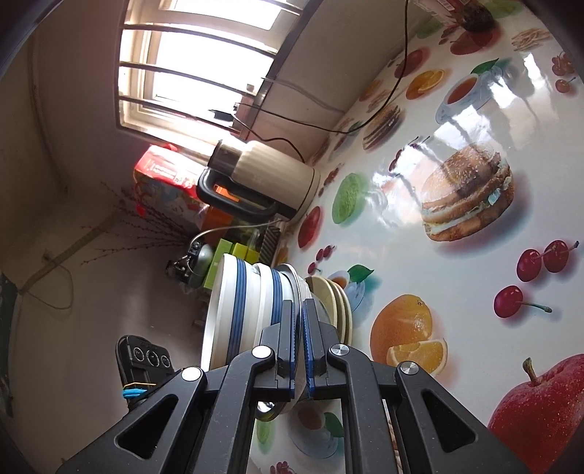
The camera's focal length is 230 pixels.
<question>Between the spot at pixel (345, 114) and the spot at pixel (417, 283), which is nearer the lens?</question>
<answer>the spot at pixel (417, 283)</answer>
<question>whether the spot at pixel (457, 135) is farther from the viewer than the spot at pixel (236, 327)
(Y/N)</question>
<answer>Y</answer>
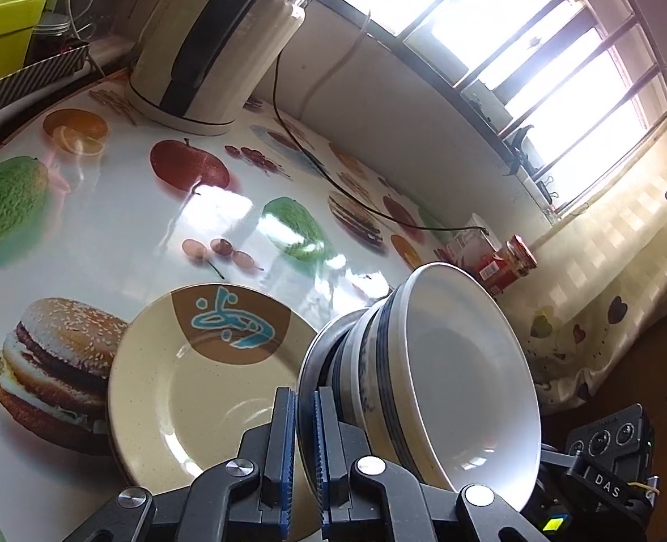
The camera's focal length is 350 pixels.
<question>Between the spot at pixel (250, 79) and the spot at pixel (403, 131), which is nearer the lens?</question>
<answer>the spot at pixel (250, 79)</answer>
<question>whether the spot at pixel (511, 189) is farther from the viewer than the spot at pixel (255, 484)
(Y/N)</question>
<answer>Y</answer>
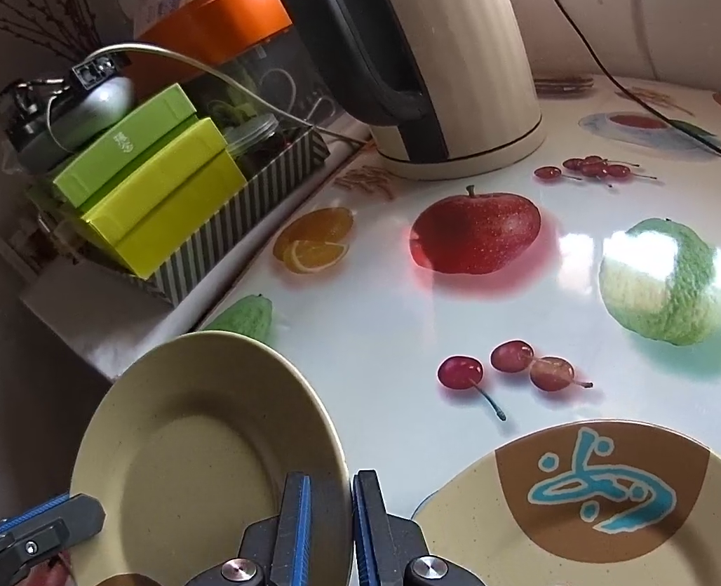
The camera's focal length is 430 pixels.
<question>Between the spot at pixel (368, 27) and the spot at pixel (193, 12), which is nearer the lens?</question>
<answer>the spot at pixel (368, 27)</answer>
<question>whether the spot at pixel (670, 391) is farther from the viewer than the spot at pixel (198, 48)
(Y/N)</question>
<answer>N</answer>
